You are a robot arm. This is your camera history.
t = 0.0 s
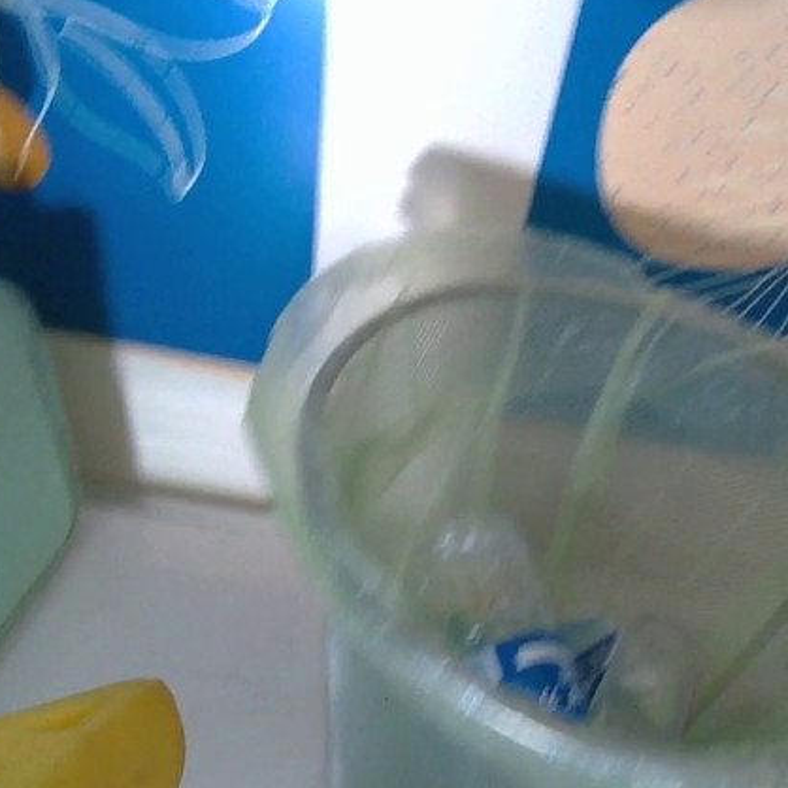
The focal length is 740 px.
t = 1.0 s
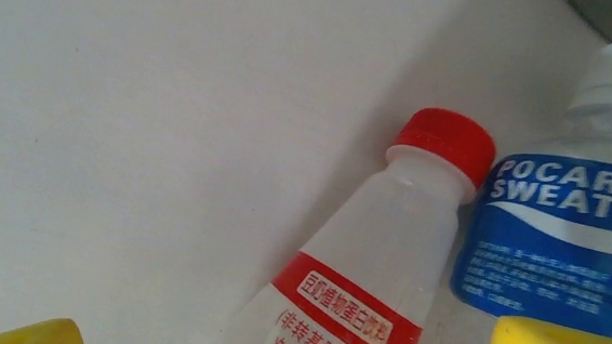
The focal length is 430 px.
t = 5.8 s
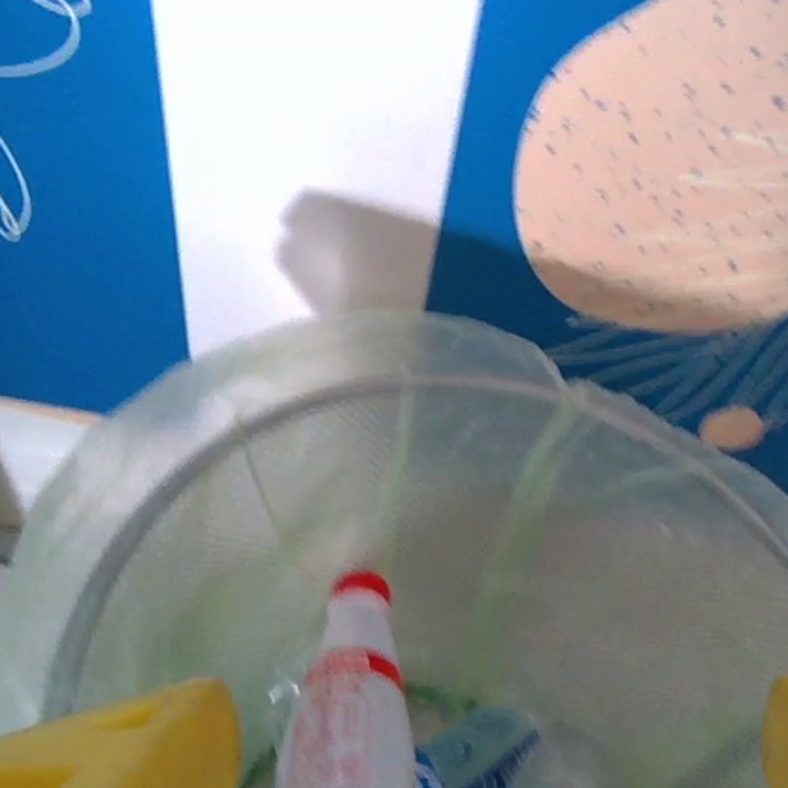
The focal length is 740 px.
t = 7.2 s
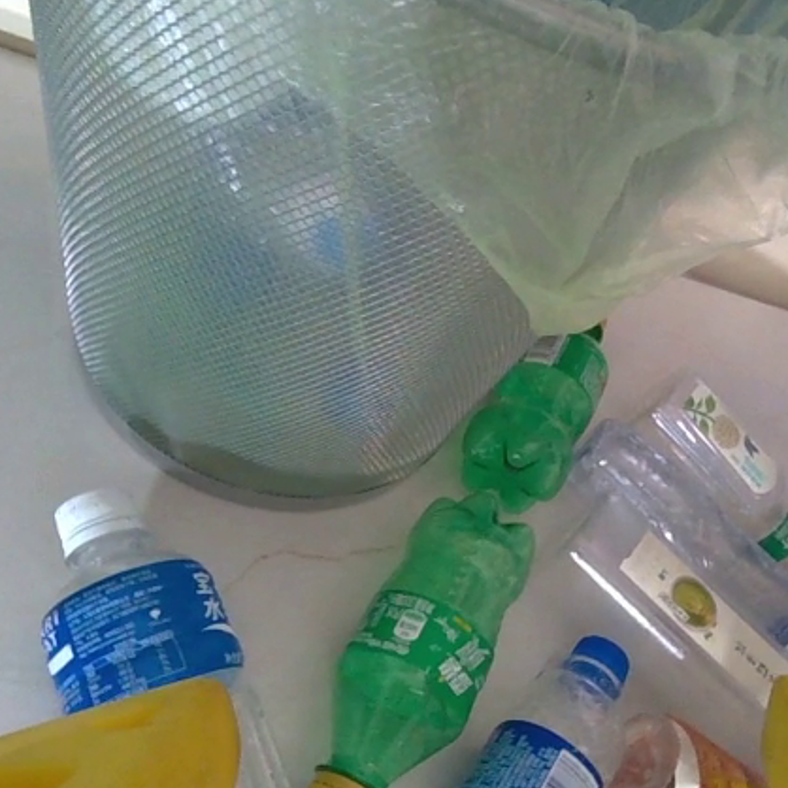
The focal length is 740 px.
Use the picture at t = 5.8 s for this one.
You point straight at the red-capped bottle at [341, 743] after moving 6cm left and 15cm down.
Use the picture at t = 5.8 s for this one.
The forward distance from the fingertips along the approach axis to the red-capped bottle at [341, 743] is 13cm.
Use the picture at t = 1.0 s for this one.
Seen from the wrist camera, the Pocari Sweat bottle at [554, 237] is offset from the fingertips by 7cm right.
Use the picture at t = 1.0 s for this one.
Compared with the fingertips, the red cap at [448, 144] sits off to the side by 5cm right.
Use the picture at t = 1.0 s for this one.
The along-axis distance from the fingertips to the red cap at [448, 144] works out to 5cm.
